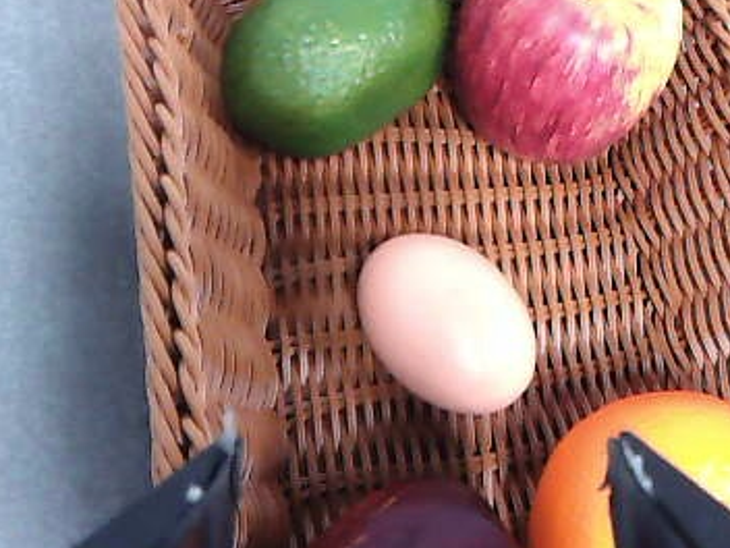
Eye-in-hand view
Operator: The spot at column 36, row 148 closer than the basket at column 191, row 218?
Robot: no
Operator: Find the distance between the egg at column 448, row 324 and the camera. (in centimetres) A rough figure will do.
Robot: That's 26 centimetres.
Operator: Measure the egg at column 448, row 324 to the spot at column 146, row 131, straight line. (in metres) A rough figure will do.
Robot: ~0.10 metres
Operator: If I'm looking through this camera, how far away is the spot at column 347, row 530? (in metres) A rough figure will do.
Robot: The depth is 0.23 metres.
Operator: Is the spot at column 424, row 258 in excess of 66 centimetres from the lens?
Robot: no
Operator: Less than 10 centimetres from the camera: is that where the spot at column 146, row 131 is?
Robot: no
